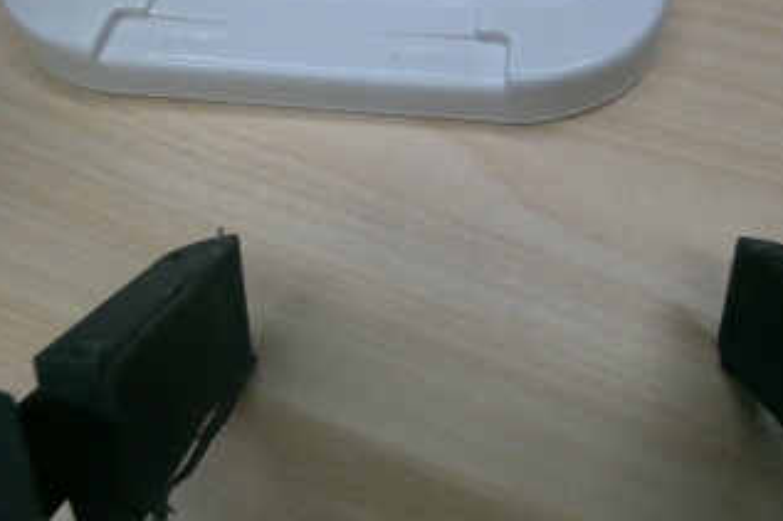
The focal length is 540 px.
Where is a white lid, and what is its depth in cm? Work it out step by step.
Position in the image: (337, 20)
Edge pixels: (18, 25), (658, 25)
Span in the image = 658 − 18 = 640 px
Real span ≈ 14.7 cm
Depth = focal length × real span / span in the image = 540 × 14.7 / 640 = 12.4 cm
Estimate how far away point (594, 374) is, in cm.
9.8
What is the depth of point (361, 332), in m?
0.10
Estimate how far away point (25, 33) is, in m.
0.12
